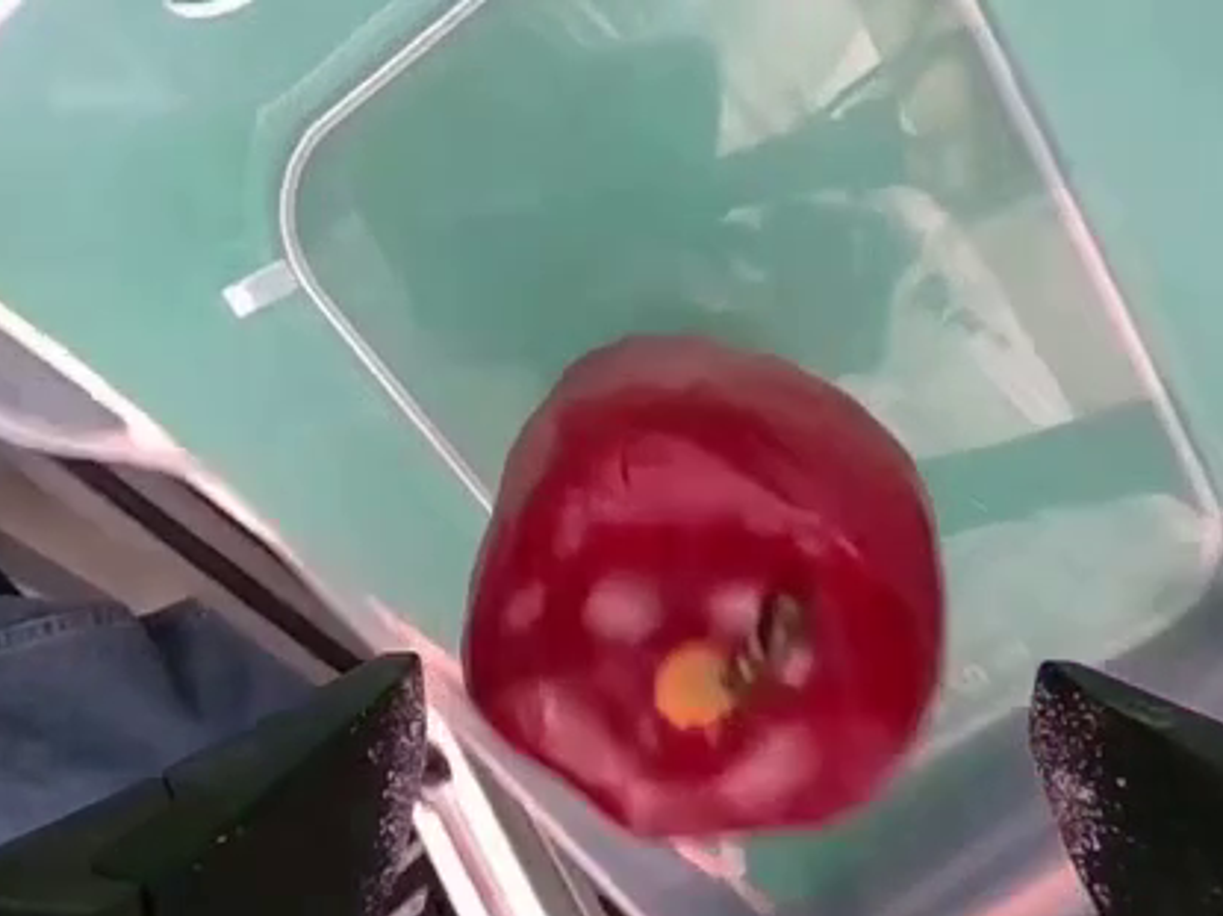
How much jaw opening does the red fruit require?

6 cm

